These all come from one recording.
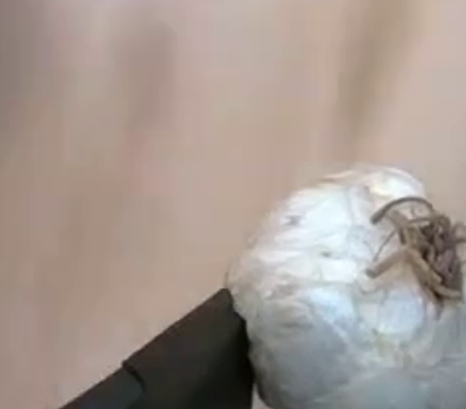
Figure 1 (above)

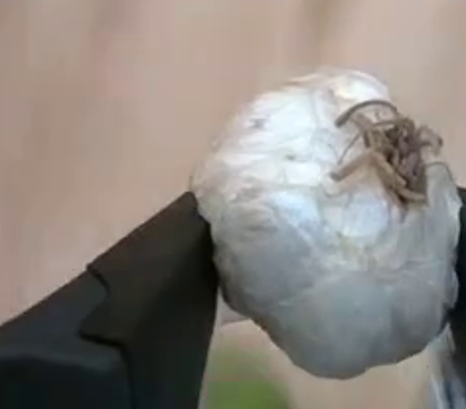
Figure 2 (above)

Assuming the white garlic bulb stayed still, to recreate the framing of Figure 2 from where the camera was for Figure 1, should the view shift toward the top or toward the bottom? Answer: toward the bottom
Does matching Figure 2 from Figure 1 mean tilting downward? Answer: yes
